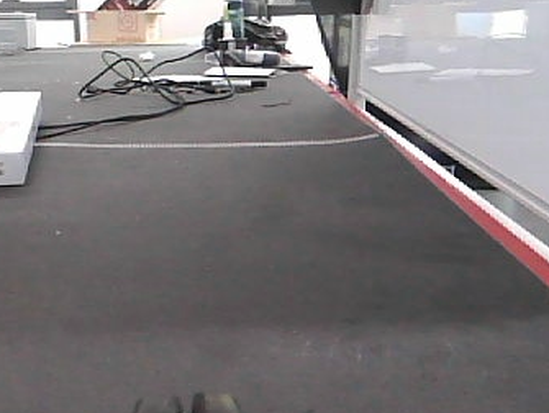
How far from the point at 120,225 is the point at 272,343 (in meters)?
0.35

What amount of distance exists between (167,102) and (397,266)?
1108 mm

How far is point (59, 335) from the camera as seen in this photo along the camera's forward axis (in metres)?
0.61

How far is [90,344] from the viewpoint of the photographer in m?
0.59

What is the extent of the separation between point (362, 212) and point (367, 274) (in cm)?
21.1

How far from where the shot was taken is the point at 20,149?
1052mm

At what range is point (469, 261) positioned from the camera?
786mm

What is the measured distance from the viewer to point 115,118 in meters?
1.55

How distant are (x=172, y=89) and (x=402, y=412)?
155.7cm

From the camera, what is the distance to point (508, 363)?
580mm

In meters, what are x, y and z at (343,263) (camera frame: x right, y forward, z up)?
(0.065, 0.778, -0.054)

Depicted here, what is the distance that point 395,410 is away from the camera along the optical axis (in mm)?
510

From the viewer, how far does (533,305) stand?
68.4 cm

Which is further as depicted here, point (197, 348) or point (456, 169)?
point (456, 169)

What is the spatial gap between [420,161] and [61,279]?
2.117 ft

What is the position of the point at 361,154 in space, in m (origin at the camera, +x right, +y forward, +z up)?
(0.130, 1.251, 0.077)

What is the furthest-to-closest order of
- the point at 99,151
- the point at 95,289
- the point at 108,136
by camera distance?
the point at 108,136, the point at 99,151, the point at 95,289

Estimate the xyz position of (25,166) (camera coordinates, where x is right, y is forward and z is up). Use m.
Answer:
(-0.336, 1.074, 0.055)

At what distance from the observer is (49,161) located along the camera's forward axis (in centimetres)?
120.0

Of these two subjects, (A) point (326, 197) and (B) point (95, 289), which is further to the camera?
(A) point (326, 197)

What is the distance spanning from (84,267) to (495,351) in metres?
0.38

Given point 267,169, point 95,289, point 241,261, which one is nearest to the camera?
point 95,289

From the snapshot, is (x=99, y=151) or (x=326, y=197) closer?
(x=326, y=197)
